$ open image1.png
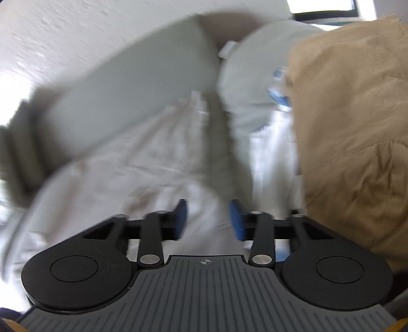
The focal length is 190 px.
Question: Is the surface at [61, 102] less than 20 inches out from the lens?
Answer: no

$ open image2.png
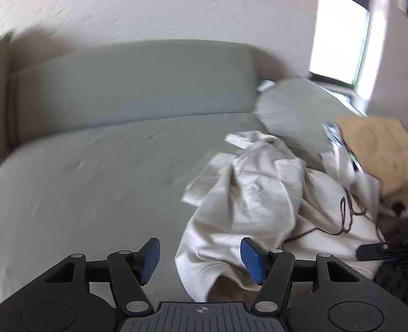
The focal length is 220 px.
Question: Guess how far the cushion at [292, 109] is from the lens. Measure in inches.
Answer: Looks like 25 inches.

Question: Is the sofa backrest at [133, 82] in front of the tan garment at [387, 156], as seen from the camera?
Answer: no

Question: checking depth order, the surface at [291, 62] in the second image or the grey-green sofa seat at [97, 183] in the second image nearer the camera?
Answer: I'd say the grey-green sofa seat at [97, 183] in the second image.

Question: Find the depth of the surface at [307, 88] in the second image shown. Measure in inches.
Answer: About 27 inches from the camera.

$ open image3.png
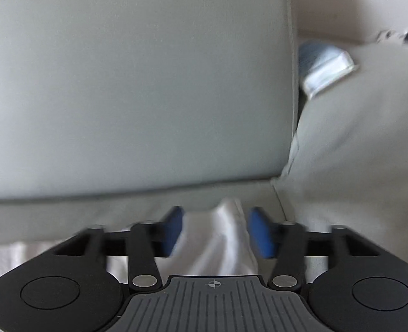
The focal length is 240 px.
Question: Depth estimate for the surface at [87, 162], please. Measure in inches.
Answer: That's 9 inches.

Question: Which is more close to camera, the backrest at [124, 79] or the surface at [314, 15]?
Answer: Looks like the backrest at [124, 79].

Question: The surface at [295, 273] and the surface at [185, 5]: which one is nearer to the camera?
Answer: Going with the surface at [295, 273].

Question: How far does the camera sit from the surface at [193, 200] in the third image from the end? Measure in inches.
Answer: Looks like 12 inches.

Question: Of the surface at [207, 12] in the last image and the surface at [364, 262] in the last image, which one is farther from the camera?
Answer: The farther one is the surface at [207, 12] in the last image.

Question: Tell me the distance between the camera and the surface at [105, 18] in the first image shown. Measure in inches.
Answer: 19 inches from the camera.

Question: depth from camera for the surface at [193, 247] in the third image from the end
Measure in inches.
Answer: The depth is 9 inches.

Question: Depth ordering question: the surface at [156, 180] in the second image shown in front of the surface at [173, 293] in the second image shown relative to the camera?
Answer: no

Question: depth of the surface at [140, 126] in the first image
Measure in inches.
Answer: Its depth is about 23 inches.

